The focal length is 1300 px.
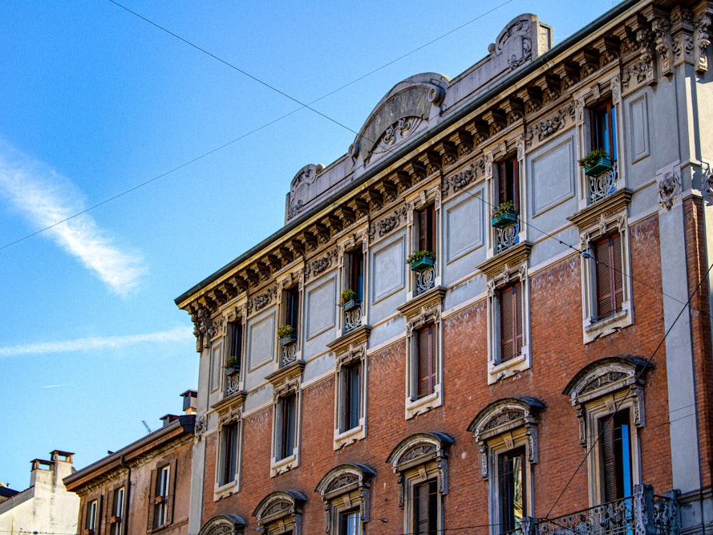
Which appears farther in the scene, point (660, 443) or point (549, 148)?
point (549, 148)

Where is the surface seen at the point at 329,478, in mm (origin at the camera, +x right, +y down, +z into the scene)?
(-658, 5093, 31402)

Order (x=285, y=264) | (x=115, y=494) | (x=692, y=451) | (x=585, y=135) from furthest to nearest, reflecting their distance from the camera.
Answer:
1. (x=115, y=494)
2. (x=285, y=264)
3. (x=585, y=135)
4. (x=692, y=451)

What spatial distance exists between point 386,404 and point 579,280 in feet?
21.9

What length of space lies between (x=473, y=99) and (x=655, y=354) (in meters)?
9.30

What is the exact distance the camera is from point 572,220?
2622cm

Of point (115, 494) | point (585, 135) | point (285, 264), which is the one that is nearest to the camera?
point (585, 135)

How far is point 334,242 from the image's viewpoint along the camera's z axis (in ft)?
112

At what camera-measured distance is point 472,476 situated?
2716cm

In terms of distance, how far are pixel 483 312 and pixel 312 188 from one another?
1022 cm

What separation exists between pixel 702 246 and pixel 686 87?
132 inches

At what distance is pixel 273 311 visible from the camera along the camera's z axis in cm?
3623

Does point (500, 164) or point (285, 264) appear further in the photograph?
point (285, 264)

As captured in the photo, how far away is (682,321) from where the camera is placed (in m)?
23.1

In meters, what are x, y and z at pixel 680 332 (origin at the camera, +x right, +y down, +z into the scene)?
(5.73, 1.15, 23.04)

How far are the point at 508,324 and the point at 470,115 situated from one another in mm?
5023

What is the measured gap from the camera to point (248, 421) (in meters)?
35.9

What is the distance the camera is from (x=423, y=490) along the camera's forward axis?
28667 millimetres

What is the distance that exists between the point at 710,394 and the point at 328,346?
41.6ft

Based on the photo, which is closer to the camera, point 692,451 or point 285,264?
point 692,451

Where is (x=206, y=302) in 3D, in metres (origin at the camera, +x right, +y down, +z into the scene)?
(-4.53, 1.07, 39.28)

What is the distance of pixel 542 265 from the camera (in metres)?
26.9

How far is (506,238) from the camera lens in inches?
1110
